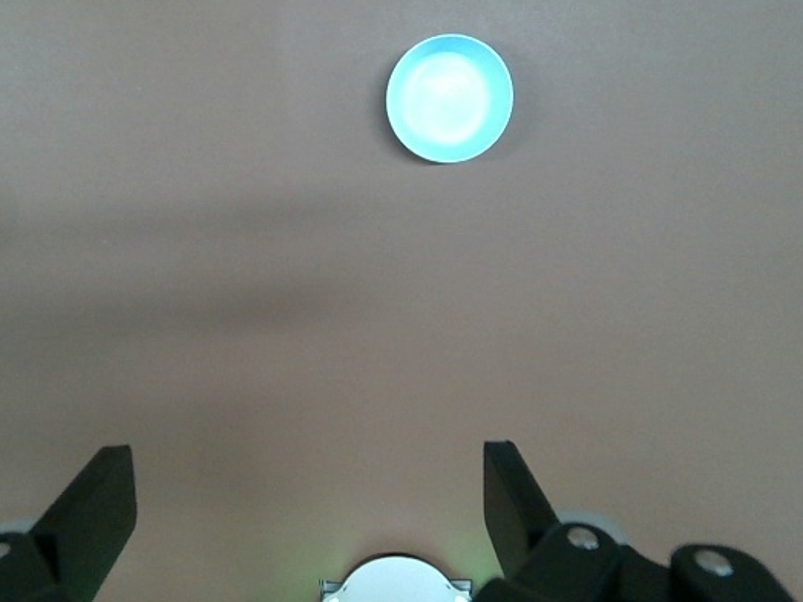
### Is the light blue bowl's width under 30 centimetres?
yes

